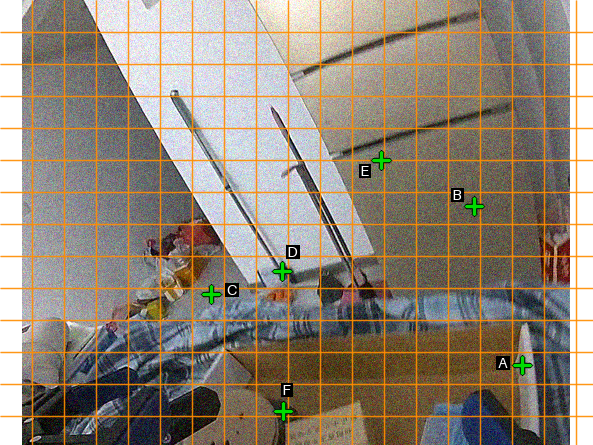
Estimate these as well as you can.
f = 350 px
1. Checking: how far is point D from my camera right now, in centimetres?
191.2 cm.
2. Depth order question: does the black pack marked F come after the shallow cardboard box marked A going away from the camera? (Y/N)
Y.
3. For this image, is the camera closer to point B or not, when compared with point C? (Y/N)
Y.
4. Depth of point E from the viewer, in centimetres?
93.7 cm.
